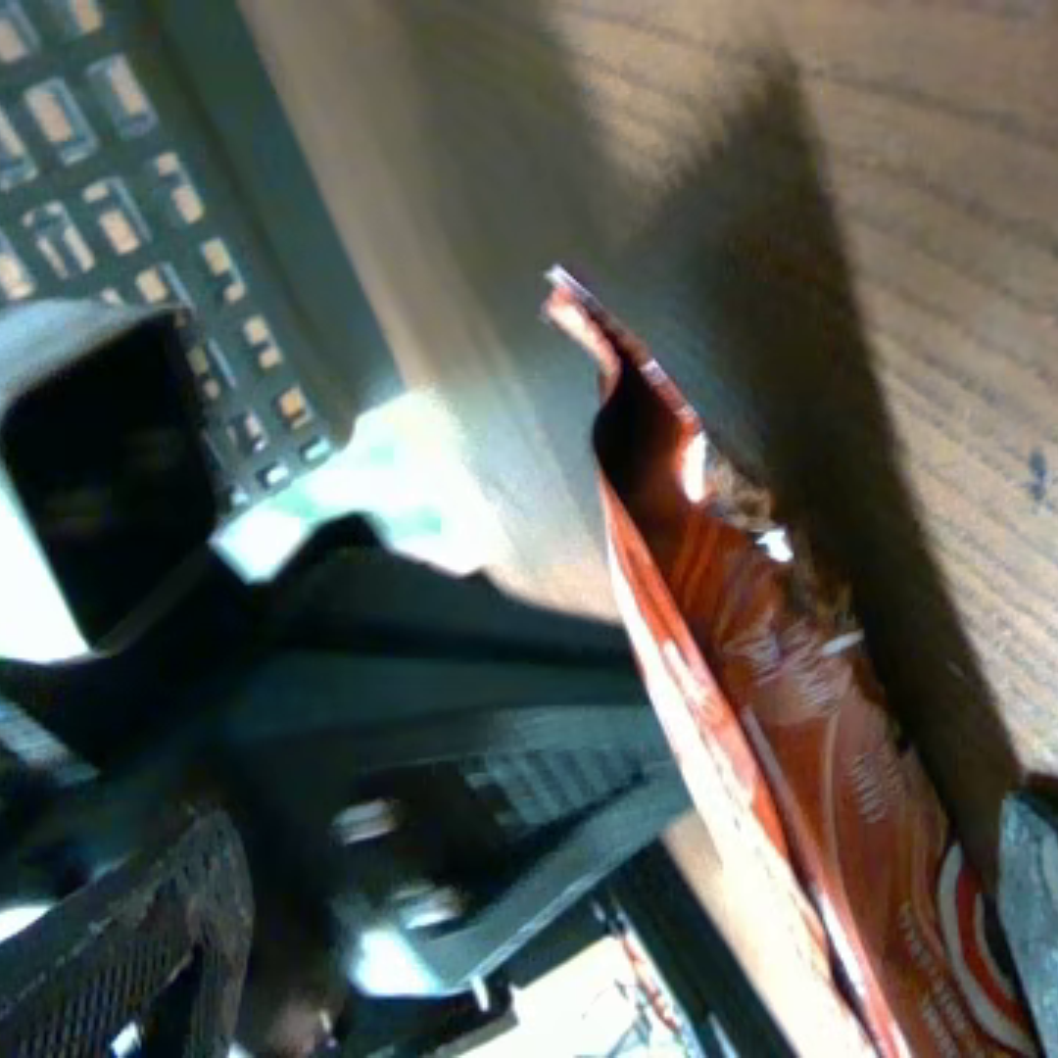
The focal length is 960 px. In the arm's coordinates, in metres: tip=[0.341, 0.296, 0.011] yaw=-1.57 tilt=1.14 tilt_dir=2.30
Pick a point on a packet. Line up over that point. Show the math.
Packet: at (809, 783)
Going straight down, the gripper lands at: (817, 747)
Offset right in the image ≈ 0.003 m
Offset up in the image ≈ 0.003 m
Image right, in the arm's axes = (cos(yaw), sin(yaw)) = (cos(-1.57), sin(-1.57)) = (0.001, -1.000)
Image up, in the arm's axes = (-sin(yaw), cos(yaw)) = (1.000, 0.001)
Move = offset right × image right + offset up × image up = 0.003 × (0.001, -1.000) + 0.003 × (1.000, 0.001) = (0.003, -0.003) m
Goal = tip + move = (0.341, 0.296) + (0.003, -0.003) = (0.344, 0.293) m
Distance to move = √(0.003² + (-0.003)²) = 0.004 m
Already lined up (within 0.02 m)? 0.004 < 0.02, so yes
